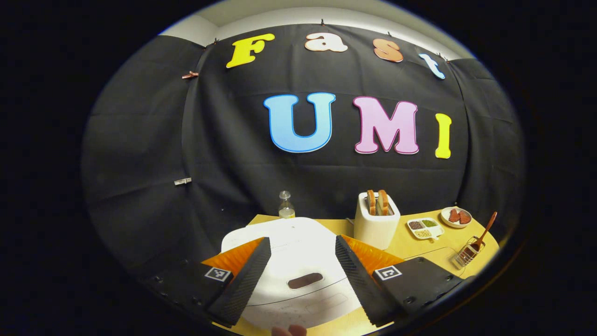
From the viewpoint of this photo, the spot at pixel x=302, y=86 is 22.8 inches away.
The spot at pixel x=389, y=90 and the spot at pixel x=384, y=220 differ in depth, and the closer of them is the spot at pixel x=384, y=220.
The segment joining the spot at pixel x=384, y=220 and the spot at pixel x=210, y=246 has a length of 40.5 inches.
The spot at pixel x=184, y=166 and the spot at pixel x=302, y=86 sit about 30.7 inches from each other.
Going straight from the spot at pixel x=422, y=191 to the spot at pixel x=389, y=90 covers 23.6 inches.
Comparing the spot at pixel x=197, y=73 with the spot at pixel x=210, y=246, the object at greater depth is the spot at pixel x=210, y=246.
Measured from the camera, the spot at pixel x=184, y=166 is 26.1 inches away.
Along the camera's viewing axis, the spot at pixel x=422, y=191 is 22.7 inches out.
